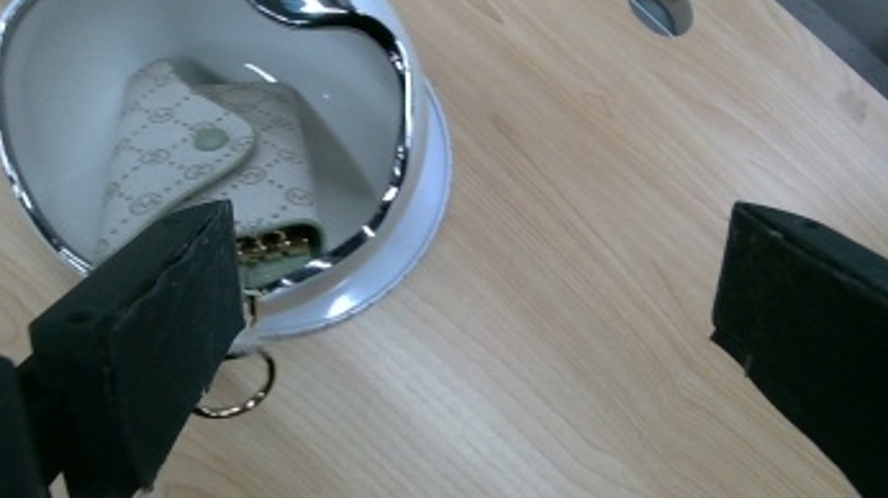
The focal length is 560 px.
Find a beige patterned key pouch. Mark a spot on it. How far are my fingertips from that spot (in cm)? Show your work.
Where the fingertips would meet: at (471, 222), depth ≈ 11.2 cm
Beige patterned key pouch: at (211, 145), depth ≈ 17.7 cm
Ahead = object depth - fingertip depth = 17.7 - 11.2 = 6.5 cm
Right of the fingertips ≈ -7.7 cm
Down from the fingertips ≈ -2.1 cm
Total distance = sqrt(ahead^2 + right^2 + down^2) = sqrt(6.5^2 + (-7.7)^2 + (-2.1)^2) = 10.3 cm
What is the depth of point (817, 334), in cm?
7.2
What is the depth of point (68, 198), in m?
0.176
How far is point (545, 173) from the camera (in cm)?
29.8
